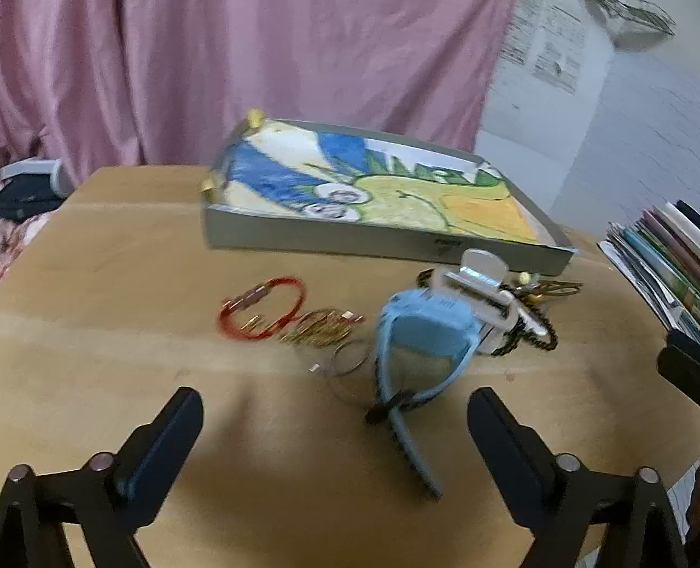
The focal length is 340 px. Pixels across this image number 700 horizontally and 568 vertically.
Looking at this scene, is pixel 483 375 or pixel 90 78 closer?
pixel 483 375

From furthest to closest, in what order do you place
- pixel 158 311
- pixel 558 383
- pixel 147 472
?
1. pixel 558 383
2. pixel 158 311
3. pixel 147 472

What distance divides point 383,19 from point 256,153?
0.582 meters

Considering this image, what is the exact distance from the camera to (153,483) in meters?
0.064

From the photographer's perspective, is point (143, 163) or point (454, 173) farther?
point (143, 163)

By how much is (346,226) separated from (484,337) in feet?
0.392

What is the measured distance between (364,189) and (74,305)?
0.292 m

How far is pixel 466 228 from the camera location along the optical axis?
334mm

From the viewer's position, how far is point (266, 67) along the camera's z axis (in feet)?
2.263

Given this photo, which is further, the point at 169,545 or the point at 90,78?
the point at 90,78

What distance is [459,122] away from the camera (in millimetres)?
809

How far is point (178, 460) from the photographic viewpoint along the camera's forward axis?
7.9 centimetres

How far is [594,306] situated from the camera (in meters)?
0.299

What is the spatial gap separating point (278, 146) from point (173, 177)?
14.1cm

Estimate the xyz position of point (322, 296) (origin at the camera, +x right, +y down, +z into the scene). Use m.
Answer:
(-0.018, 0.008, 0.222)

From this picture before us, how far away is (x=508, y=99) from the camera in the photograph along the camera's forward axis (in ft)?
2.757

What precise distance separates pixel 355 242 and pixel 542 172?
1094 millimetres

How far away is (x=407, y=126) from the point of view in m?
0.829

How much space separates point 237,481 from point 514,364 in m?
0.191

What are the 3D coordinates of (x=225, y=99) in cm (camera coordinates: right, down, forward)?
(-31.6, -48.5, 73.3)

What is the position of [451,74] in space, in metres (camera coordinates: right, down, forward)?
(0.272, -0.550, 0.728)

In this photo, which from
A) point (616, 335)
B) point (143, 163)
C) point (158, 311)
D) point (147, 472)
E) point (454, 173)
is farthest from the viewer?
point (143, 163)

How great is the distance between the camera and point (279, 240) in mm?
238
